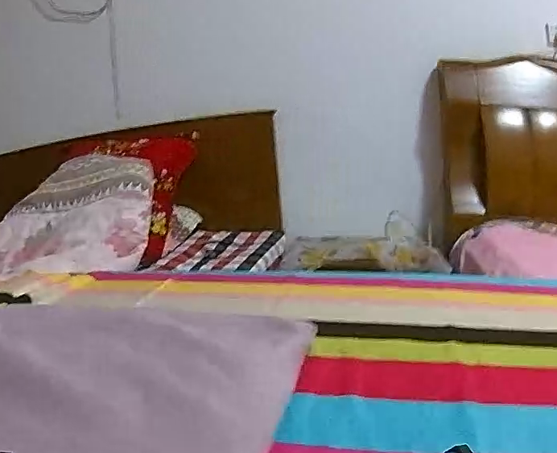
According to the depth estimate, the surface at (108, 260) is 1.30 m from the camera.
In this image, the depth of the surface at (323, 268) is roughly 1.44 m.
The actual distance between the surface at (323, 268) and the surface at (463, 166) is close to 0.64 m.
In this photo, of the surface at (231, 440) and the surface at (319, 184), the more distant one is the surface at (319, 184).
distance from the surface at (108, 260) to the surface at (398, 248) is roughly 0.84 m
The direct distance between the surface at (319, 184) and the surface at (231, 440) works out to 1.63 m.
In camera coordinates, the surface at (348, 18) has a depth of 1.73 m.
